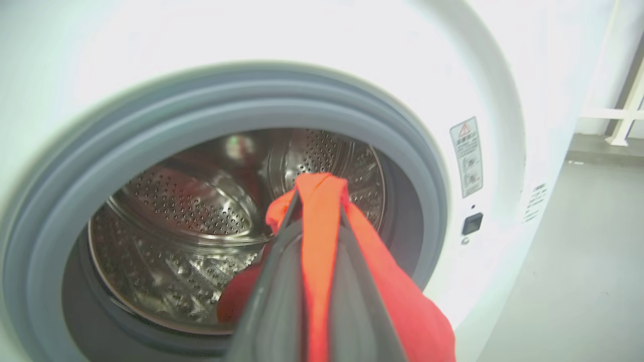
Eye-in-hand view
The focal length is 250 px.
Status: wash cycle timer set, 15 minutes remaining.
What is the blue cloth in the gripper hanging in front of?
The cloth in the gripper is actually orange-red, and it is in front of an open washing machine.
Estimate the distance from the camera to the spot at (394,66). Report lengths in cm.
15.7
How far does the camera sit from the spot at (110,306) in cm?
22.6
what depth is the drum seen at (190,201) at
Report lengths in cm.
55.6
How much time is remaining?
There are 15 minutes remaining.
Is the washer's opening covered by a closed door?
No, it's open.
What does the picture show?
A gripper holds an orange-red cloth in front of the open door of a white front-loading washing machine with a metal drum.
